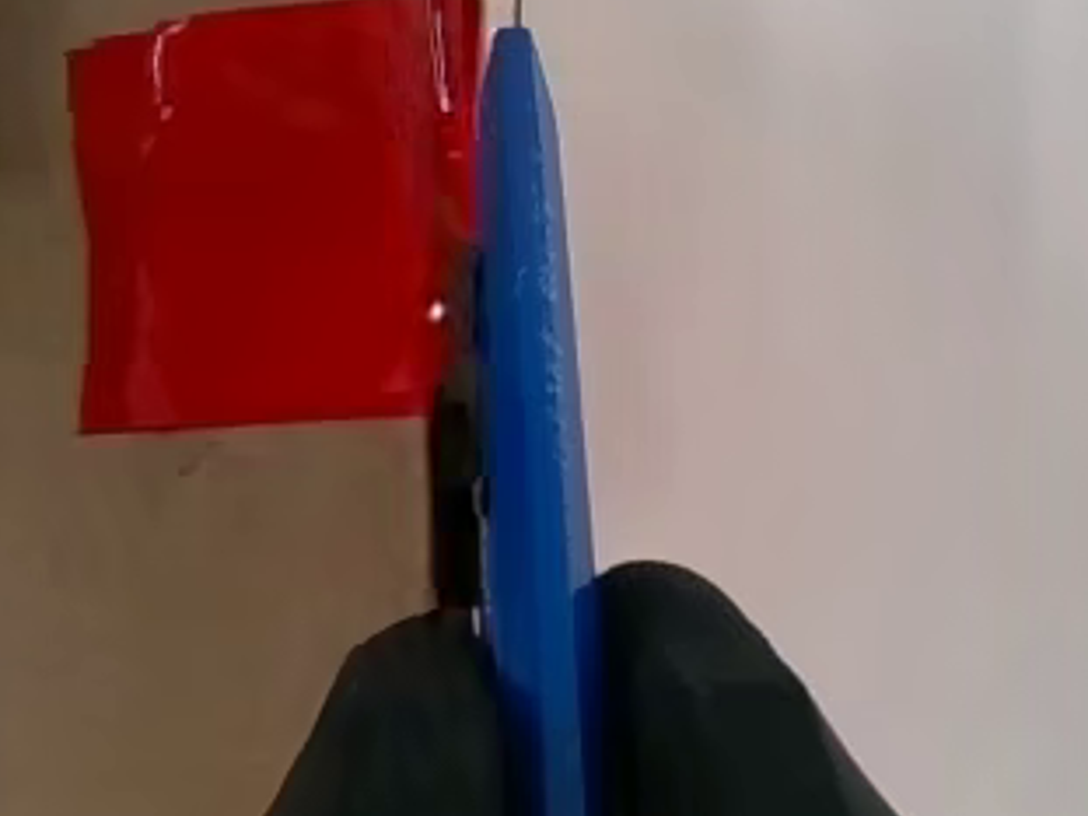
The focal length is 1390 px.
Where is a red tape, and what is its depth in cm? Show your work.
Position in the image: (274, 155)
Edges: (274, 10), (288, 423)
Size in the image = sqrt((288 - 274)**2 + (423 - 10)**2) = 413 px
True size ~ 4.1 cm
Distance = focal length * true size / size in the image = 1390 * 4.1 / 413 = 13.8 cm
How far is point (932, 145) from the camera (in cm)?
19.6
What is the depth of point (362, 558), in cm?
12.4
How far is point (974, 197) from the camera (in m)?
0.194
